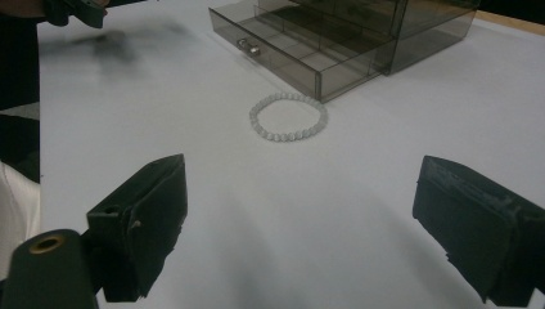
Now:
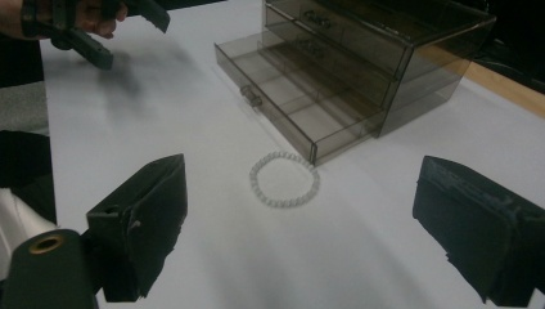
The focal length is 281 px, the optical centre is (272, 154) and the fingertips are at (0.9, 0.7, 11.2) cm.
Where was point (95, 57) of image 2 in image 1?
[84, 10]
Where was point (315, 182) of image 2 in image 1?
[323, 115]
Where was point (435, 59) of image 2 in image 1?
out of view
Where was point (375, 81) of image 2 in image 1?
[380, 7]
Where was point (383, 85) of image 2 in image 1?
[389, 9]
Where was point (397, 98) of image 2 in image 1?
[406, 25]
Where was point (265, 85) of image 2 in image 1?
[262, 36]
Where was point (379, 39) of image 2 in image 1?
out of view
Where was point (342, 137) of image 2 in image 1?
[349, 74]
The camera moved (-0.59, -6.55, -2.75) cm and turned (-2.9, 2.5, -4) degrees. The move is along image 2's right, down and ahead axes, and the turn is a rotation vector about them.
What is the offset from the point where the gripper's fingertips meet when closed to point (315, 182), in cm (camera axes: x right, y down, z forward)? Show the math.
Match in image 1: (323, 115)
Lens distortion: small
With the camera's turn undone = (323, 115) rotated by (2.9, -2.5, 4) degrees = (314, 104)
Disparity in y = 104 - 182 = -78 px
Pixels from centre = 104 - 154 = -50 px
Depth = (focal length * move down - pixels from centre * move ahead) / disparity = (281 * (-6.55) - (-50) * (-2.75)) / (-78) = (-1840.55 - 137.5) / (-78) = -1978.05 / (-78) = 25.4 cm
Right of the camera = (x - centre x) * depth / focal length = (315 - 272) * 25.4 / 281 = 3.9 cm
Down from the camera = (y - centre y) * depth / focal length = (182 - 154) * 25.4 / 281 = 2.5 cm
Offset = (right, down, depth) - fingertips = (3.9, 2.5, 25.4) - (0.9, 0.7, 11.2) = (3.0, 1.8, 14.2) cm
Between the fingers? no
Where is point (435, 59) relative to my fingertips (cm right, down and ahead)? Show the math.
Match in image 1: out of view, so can't triangulate
Depth by eye ≈ 25.9 cm
Right of the camera ≈ 15.2 cm
Down from the camera ≈ -8.8 cm
Offset = (right, down, depth) - fingertips = (15.2, -8.8, 25.9) - (0.9, 0.7, 11.2) = (14.3, -9.5, 14.7) cm
Between the fingers? no
